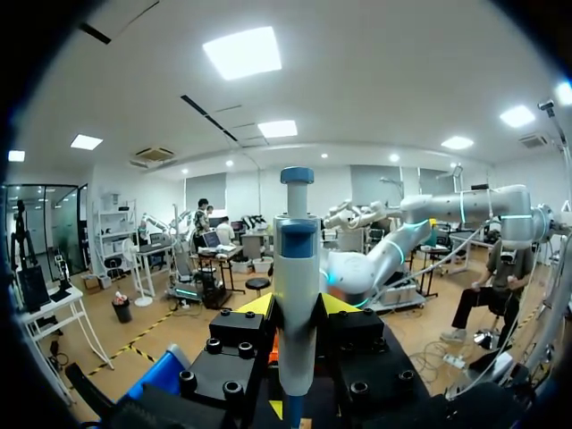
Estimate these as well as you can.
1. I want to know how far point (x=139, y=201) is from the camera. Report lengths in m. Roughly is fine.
3.81 m.
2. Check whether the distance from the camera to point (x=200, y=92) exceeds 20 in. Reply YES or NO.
YES.
